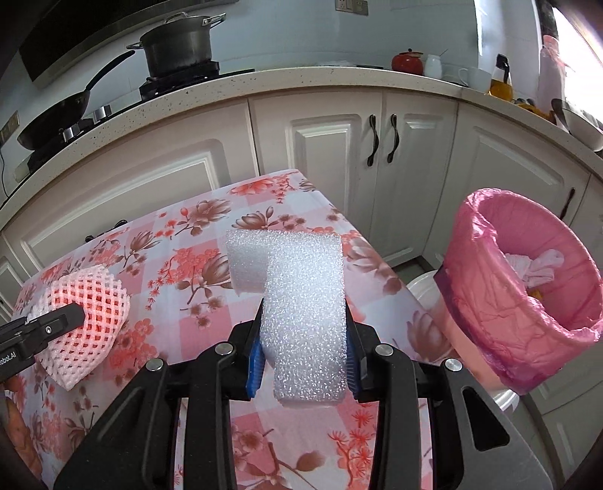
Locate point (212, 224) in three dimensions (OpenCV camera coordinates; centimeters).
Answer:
(-13.3, -3.7, 32.4)

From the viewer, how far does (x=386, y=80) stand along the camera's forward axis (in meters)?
0.363

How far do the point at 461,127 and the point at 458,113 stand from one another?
1.71 inches

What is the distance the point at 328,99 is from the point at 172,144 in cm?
30.7

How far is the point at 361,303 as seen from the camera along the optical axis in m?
0.213

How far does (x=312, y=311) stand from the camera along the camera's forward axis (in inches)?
3.71

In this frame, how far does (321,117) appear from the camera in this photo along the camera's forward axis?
0.412 metres

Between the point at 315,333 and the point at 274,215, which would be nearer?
the point at 315,333

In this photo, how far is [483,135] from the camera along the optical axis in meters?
0.445

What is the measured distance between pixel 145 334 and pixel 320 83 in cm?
45.6

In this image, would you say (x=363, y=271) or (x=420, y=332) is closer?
(x=420, y=332)

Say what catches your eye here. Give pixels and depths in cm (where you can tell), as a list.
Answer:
- bin (528, 301)
- white foam block (301, 297): 9.9 cm

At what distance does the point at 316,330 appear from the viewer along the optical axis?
89mm

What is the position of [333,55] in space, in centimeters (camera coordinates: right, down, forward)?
(13.4, -85.1, 75.2)

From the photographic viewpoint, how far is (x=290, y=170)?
0.434m

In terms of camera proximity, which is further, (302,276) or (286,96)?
(286,96)

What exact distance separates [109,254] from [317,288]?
391 millimetres

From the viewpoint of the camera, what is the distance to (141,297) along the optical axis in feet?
0.757
